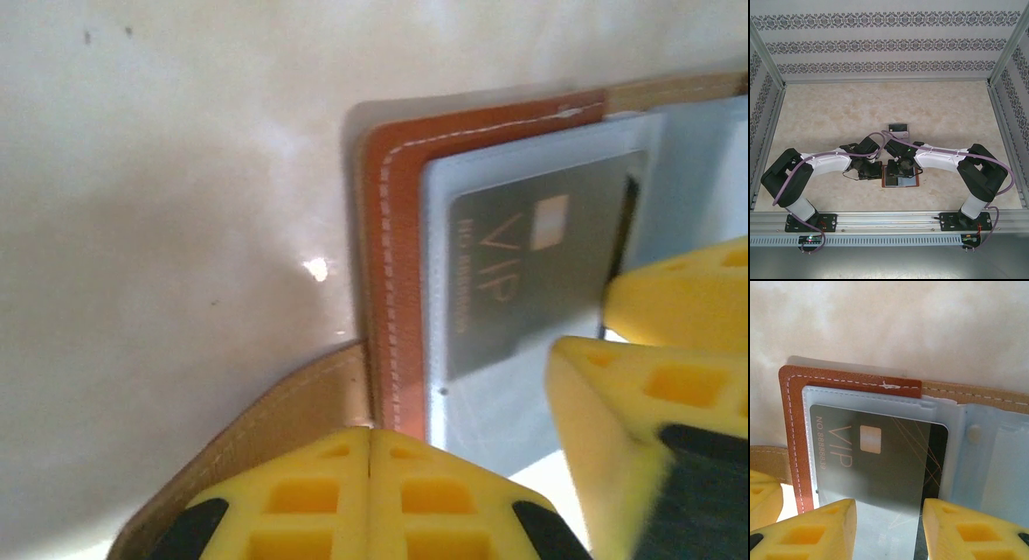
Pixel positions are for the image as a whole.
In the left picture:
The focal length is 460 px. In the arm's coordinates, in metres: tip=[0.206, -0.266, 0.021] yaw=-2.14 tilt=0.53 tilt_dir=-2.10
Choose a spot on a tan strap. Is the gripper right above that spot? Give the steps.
Tan strap: at (271, 433)
Going straight down, the gripper lands at: (356, 433)
Offset right in the picture ≈ -0.018 m
Offset up in the picture ≈ 0.008 m
Picture right, in the arm's axes = (cos(yaw), sin(yaw)) = (cos(-2.14), sin(-2.14)) = (-0.539, -0.842)
Picture up, in the arm's axes = (-sin(yaw), cos(yaw)) = (0.842, -0.539)
Move = offset right × picture right + offset up × picture up = -0.018 × (-0.539, -0.842) + 0.008 × (0.842, -0.539) = (0.016, 0.011) m
Goal = tip + move = (0.206, -0.266) + (0.016, 0.011) = (0.222, -0.255) m
Length of the move = √(0.016² + 0.011²) = 0.019 m
Lined up (within 0.02 m)? 0.019 < 0.02, so yes
